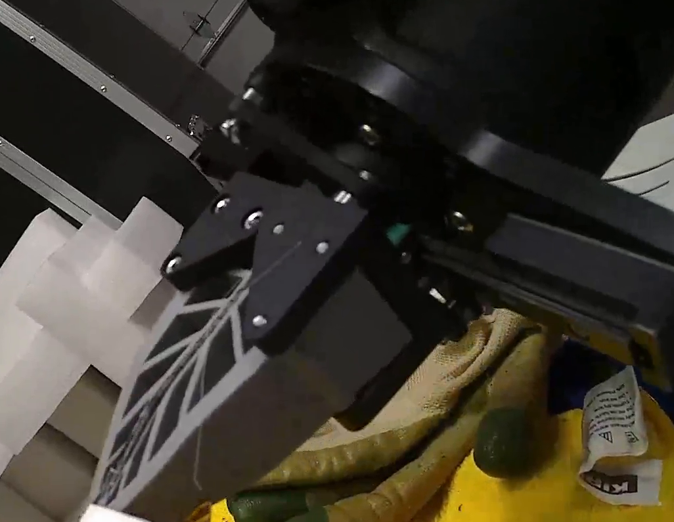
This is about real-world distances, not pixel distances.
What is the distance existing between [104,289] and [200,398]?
2.369ft

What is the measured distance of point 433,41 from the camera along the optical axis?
123mm

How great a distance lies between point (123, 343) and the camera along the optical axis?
80.4cm

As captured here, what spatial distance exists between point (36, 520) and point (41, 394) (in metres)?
0.450

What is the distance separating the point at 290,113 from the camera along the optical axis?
0.465 feet

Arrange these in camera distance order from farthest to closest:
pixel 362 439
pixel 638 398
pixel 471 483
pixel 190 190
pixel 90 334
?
1. pixel 190 190
2. pixel 90 334
3. pixel 362 439
4. pixel 471 483
5. pixel 638 398

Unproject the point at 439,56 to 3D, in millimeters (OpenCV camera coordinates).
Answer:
(18, -36, 122)

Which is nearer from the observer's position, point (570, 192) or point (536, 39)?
point (570, 192)

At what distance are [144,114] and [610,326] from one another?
1.027m

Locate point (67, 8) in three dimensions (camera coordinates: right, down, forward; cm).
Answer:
(-50.2, -50.6, 120.9)

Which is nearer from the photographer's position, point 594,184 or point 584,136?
point 594,184

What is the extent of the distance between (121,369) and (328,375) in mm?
744

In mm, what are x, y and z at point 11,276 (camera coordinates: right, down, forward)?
(-548, 10, 1025)

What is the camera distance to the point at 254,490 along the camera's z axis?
0.798 ft

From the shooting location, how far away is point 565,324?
111mm

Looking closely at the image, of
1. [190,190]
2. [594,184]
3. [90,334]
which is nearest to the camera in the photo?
[594,184]

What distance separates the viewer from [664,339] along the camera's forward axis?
0.308ft

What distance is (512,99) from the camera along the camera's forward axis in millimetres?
124

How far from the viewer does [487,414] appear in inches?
9.20

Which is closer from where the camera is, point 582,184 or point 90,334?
point 582,184

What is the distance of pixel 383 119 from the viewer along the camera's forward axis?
12.3 centimetres

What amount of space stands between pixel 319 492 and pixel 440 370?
0.237 feet

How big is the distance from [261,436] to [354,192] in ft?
0.169
